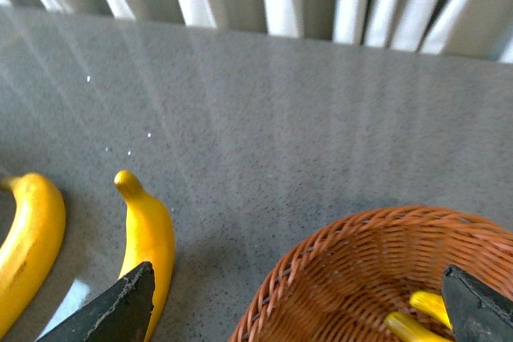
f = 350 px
<question>For the gripper to line up with the banana basket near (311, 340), what vertical move in the tool frame is needed? Reply in plain English.</question>
<answer>Estimate: 15.5 centimetres down.</answer>
<question>What is the depth gap between the gripper fingertips and the banana basket, along the approach direction only? Reply in plain English.</question>
<answer>Estimated 9.7 centimetres.</answer>
<question>What lateral correction lines the TCP up with the banana basket? Reply in plain English.</question>
<answer>From here, 2.3 centimetres right.</answer>
